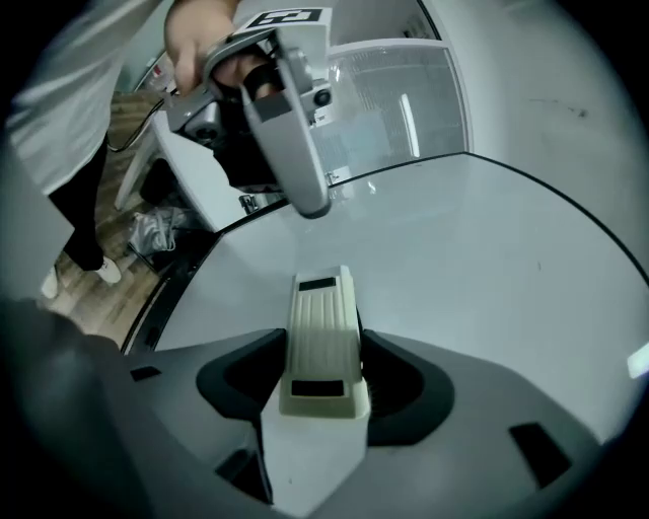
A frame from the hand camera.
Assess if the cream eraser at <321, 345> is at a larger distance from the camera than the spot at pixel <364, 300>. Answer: no
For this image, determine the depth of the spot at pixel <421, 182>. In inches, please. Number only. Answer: 10.7
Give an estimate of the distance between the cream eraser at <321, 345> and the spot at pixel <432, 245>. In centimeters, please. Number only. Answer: 15.8
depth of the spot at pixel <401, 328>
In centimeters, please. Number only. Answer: 11.1
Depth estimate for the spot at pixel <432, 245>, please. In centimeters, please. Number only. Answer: 15.6
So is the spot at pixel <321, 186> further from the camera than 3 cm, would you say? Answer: yes
